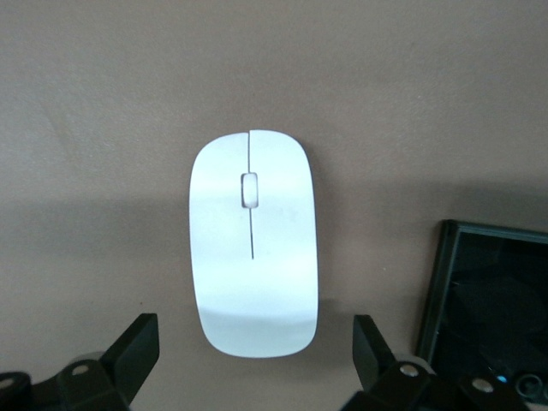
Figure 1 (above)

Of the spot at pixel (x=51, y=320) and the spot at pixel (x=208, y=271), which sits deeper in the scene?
The spot at pixel (x=51, y=320).
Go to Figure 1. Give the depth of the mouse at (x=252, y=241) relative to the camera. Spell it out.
Fourteen centimetres.
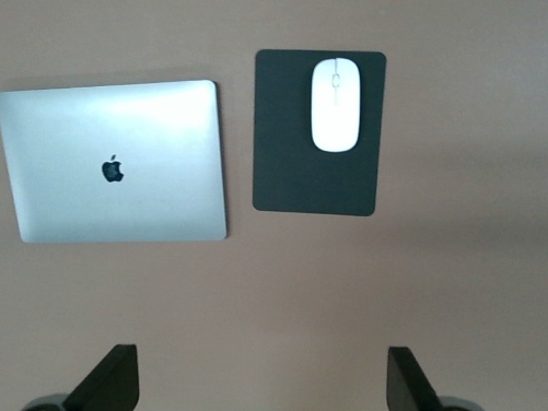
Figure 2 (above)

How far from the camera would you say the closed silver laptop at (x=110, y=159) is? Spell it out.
Fifty-nine centimetres.
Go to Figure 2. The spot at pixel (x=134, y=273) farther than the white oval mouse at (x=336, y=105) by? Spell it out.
Eleven centimetres.
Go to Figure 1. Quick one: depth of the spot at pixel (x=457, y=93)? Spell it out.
Sixteen centimetres.
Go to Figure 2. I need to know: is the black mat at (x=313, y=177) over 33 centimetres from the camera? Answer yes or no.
Yes.
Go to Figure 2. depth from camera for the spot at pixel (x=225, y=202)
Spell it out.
Fifty-nine centimetres.
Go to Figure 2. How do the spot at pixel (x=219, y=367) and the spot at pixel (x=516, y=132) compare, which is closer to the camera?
The spot at pixel (x=516, y=132).
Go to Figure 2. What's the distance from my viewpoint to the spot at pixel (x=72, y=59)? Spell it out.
Fifty-seven centimetres.
